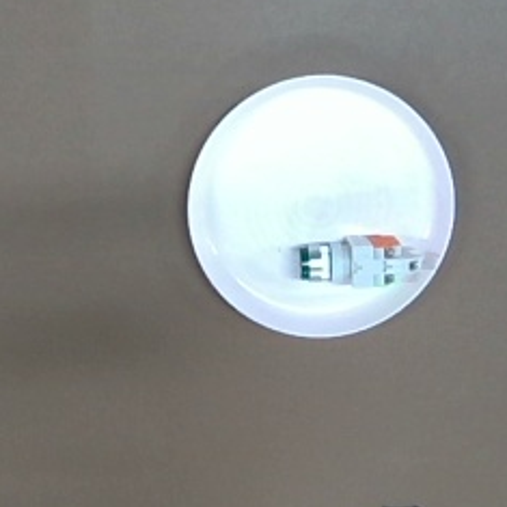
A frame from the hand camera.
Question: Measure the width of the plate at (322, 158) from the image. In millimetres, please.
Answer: 184 millimetres.

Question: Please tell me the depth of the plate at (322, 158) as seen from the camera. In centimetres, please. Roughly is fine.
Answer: 58 centimetres.

